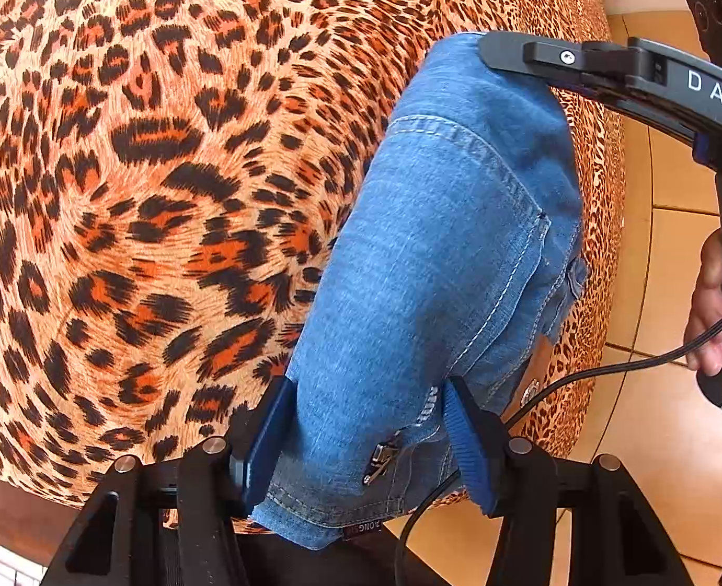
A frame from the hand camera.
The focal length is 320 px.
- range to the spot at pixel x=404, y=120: 4.1 inches
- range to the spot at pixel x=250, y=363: 5.0 inches
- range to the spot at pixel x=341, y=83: 5.0 inches
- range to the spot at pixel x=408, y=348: 3.8 inches
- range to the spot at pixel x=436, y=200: 3.8 inches
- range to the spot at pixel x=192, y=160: 4.0 inches
